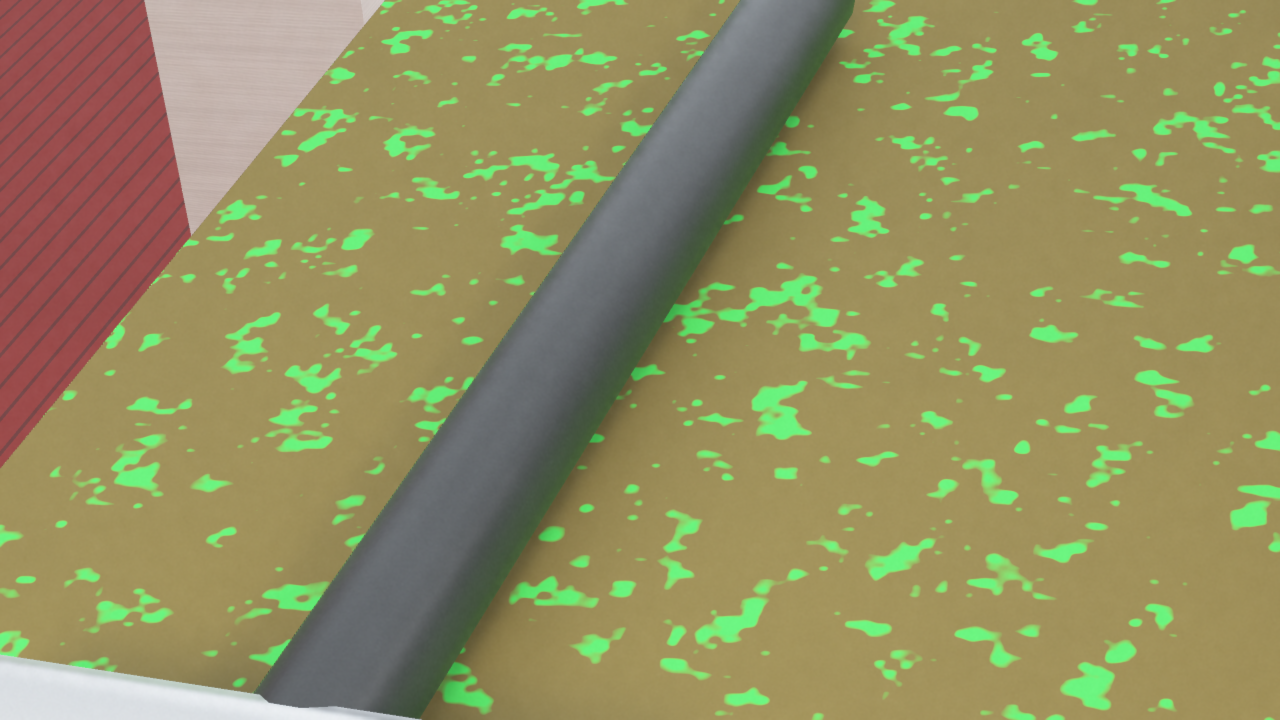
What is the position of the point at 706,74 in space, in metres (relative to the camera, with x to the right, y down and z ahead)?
(0.015, -0.064, 0.586)

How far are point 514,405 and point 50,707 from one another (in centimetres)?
10.6

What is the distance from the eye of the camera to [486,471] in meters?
0.46

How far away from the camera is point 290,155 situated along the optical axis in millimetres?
626

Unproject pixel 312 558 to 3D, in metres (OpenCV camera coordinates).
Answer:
(-0.060, 0.037, 0.484)

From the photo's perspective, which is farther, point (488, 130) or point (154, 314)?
point (488, 130)

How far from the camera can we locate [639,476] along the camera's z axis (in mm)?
498

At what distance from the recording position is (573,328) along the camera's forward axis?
0.50 meters

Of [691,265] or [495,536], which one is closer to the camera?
[495,536]

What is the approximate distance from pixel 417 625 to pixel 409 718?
0.03 metres

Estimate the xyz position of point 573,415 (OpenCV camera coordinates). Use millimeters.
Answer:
(-12, 10, 484)

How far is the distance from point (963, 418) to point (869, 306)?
47 millimetres

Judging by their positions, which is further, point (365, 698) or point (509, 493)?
point (509, 493)

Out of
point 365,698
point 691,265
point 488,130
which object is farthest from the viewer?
point 488,130

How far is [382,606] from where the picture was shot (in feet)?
1.40

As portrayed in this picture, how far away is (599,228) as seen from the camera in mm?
529

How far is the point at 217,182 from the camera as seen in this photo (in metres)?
2.16

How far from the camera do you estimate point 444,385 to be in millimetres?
531

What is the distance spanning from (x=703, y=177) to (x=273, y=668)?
176mm

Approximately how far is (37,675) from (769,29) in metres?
0.26

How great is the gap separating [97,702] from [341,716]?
40 millimetres

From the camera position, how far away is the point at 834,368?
524 millimetres

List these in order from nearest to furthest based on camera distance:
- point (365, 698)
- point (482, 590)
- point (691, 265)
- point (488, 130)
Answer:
point (365, 698)
point (482, 590)
point (691, 265)
point (488, 130)
